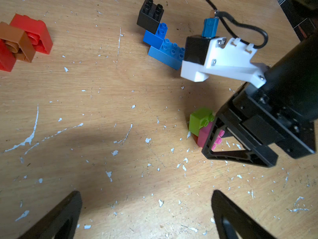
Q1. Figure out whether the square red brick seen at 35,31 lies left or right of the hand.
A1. Going by the photo, left.

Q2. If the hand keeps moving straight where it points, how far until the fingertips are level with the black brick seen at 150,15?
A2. That'd be 173mm.

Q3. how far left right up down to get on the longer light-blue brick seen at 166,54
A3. Adjust 42mm right and 80mm up.

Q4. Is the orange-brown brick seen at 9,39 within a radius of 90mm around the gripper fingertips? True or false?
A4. False

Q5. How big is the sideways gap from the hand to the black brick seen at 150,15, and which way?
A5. Close to 10mm right.

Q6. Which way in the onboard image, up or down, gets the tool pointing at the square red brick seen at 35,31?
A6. It has to go up to point at the square red brick seen at 35,31.

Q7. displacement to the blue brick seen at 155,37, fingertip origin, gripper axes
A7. Estimate: 20mm right, 103mm up and 183mm forward.

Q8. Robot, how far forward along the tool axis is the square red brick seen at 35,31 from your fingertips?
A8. About 128mm, forward only.

